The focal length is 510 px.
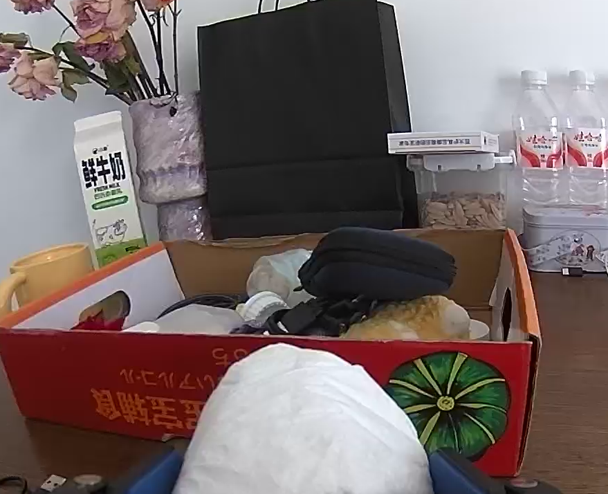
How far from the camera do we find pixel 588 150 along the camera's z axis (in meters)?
0.535

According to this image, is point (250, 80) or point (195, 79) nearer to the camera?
point (250, 80)

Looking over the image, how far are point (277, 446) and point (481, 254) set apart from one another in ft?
1.073

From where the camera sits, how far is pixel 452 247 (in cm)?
40.8

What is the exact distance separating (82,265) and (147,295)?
0.111 metres

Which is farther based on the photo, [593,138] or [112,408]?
[593,138]

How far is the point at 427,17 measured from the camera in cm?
61.7

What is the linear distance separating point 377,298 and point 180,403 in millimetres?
119

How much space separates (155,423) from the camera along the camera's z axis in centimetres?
26.4

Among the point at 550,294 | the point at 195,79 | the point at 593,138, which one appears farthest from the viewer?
the point at 195,79

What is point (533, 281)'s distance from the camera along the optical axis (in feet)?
1.588

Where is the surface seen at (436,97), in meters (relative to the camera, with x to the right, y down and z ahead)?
(0.170, -0.200, 0.641)

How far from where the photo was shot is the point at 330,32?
0.562 m

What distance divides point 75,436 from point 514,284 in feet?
0.925

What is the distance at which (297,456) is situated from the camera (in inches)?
4.34

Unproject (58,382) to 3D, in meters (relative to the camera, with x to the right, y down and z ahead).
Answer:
(-0.151, 0.078, 0.282)

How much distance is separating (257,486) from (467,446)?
0.136m

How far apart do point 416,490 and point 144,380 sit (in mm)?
183

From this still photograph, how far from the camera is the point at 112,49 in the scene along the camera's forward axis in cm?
58.7

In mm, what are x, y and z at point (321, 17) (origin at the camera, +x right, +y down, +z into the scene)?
(20, -272, 565)

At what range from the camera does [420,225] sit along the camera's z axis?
1.963 ft

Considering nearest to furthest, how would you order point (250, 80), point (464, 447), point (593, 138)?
point (464, 447) < point (593, 138) < point (250, 80)
